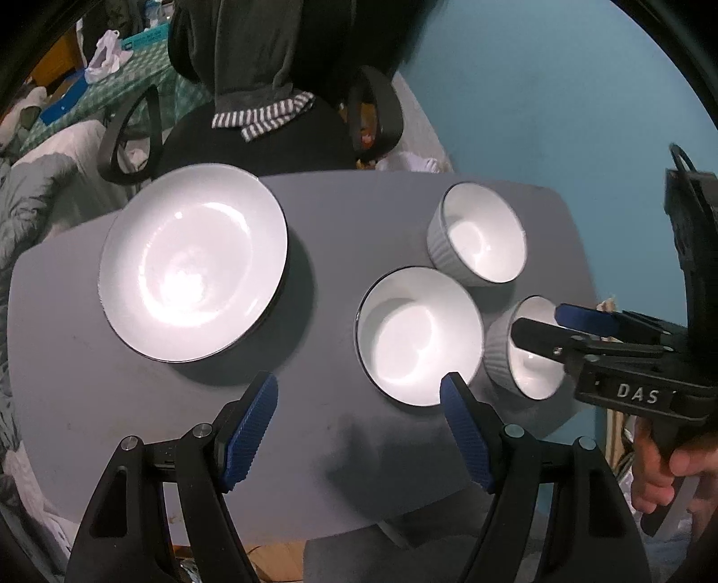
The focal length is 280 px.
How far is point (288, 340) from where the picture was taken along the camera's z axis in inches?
9.39

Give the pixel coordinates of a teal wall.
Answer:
(539,90)

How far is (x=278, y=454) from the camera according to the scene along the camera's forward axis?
214 millimetres

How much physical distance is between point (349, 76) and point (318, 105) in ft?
0.398

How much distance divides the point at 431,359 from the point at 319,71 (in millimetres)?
721

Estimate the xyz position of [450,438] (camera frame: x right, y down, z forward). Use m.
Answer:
(0.098, 0.143, 0.249)

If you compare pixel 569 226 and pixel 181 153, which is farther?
pixel 181 153

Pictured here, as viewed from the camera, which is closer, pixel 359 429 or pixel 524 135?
pixel 359 429

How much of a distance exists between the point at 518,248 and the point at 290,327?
25.0 centimetres

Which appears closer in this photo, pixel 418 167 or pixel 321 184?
pixel 321 184

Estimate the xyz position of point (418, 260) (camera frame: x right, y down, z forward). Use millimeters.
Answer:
(66, -43, 286)

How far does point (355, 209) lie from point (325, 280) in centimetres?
8.6

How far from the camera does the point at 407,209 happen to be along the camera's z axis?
11.70 inches

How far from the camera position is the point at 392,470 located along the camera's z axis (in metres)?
0.230

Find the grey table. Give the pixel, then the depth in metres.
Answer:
(328, 233), 0.269 metres

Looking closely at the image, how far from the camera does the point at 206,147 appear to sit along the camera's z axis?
490 millimetres

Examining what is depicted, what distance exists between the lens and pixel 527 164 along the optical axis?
456 mm

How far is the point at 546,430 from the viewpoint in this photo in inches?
10.91

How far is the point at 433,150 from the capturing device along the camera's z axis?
75.6 centimetres

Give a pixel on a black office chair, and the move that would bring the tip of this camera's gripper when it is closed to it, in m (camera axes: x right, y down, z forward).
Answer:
(251, 155), offset (-0.229, -0.352, 0.380)
